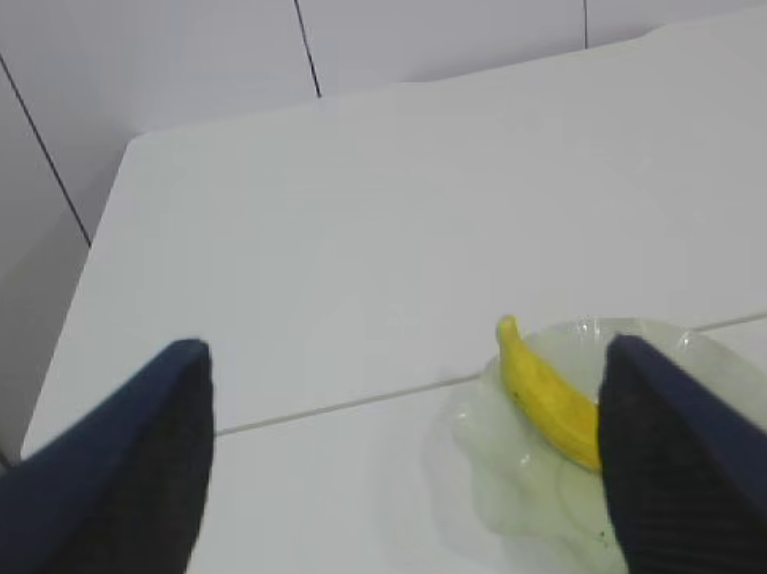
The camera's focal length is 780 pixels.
What distance lies between the plate at 516,489 and the tips of the gripper, in cm? 44.7 centimeters.
